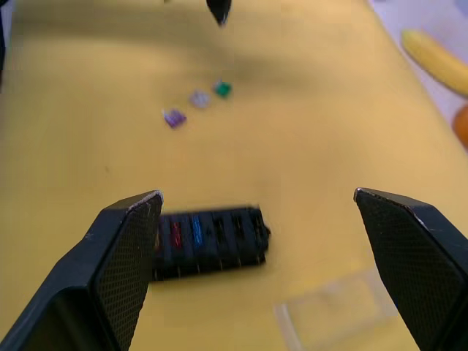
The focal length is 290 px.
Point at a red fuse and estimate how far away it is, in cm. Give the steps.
Location: (176, 228)
Opposite edges: (176, 222), (176, 247)
Size in the image = 247 - 222 = 25 px
Physical size ~ 1.7 cm
Depth = focal length * physical size / size in the image = 290 * 1.7 / 25 = 19.7 cm
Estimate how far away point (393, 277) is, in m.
0.082
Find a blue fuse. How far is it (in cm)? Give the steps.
Location: (195, 219)
Opposite edges: (195, 215), (199, 247)
Size in the image = sqrt((199 - 195)**2 + (247 - 215)**2) = 32 px
Physical size ~ 2.3 cm
Depth = focal length * physical size / size in the image = 290 * 2.3 / 32 = 20.8 cm
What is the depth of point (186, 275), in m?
0.211
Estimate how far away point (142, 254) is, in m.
0.083
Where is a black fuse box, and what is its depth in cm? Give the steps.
Location: (200, 241)
Opposite edges: (207, 210), (213, 270)
Size in the image = sqrt((213 - 207)**2 + (270 - 210)**2) = 60 px
Physical size ~ 4.4 cm
Depth = focal length * physical size / size in the image = 290 * 4.4 / 60 = 21.3 cm
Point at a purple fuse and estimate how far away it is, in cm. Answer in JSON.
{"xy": [174, 117], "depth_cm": 28.3}
